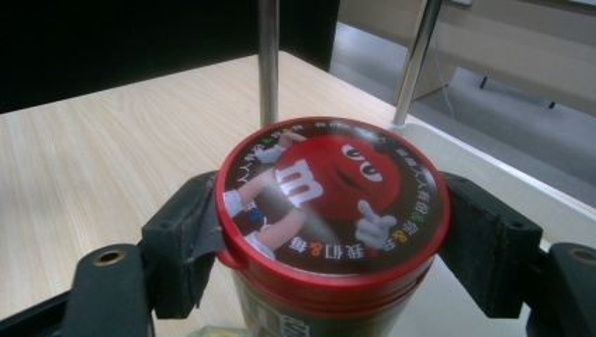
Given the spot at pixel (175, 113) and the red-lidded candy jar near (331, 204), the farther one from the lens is the spot at pixel (175, 113).
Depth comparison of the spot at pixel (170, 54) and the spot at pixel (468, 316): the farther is the spot at pixel (170, 54).
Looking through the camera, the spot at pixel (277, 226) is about 3 in away.
